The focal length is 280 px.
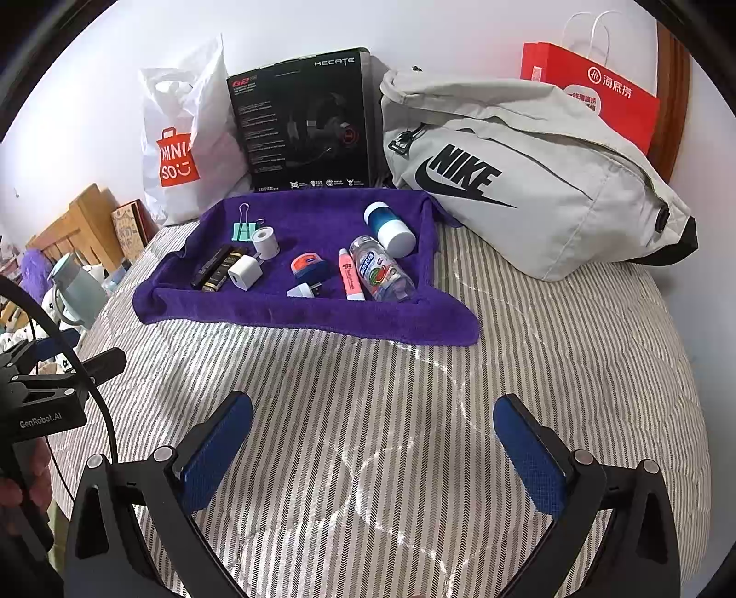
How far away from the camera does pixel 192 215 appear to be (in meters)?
0.415

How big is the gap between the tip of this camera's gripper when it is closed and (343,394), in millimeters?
102

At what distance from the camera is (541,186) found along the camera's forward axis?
218 mm

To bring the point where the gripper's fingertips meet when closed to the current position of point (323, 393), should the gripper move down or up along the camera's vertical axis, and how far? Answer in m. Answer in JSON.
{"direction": "down", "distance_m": 0.030}

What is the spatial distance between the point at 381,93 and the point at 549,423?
46.0 centimetres

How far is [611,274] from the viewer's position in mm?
290

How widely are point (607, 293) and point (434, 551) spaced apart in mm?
343

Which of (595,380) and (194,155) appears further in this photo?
(194,155)

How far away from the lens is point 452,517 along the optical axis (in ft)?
0.506

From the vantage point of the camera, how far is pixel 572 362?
0.220 meters

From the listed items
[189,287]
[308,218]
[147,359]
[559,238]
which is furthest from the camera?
[308,218]

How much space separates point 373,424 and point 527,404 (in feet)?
0.423

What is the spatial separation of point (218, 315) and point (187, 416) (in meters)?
0.111

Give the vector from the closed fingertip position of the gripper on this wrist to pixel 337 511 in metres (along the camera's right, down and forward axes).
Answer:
(-0.026, 0.103, 0.033)

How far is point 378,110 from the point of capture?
0.341 m

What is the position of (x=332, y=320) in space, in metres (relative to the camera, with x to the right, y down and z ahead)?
(-0.036, 0.006, 0.247)

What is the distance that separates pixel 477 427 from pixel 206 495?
7.52 inches

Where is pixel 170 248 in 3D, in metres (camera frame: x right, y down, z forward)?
(-0.351, -0.112, 0.388)

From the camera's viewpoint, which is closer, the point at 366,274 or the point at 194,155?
the point at 366,274

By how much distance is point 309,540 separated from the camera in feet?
0.485

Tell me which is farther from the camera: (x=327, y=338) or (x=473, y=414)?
(x=327, y=338)

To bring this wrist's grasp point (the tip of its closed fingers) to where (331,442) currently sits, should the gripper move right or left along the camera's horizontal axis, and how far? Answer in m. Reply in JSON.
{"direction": "left", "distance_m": 0.033}

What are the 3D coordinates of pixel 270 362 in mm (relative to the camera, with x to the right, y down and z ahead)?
(-95, 45, 245)

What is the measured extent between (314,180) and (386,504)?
446 millimetres

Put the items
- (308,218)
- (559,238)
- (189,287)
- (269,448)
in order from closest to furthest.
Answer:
1. (269,448)
2. (559,238)
3. (189,287)
4. (308,218)

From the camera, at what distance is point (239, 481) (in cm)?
17.5

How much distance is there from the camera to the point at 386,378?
0.229 metres
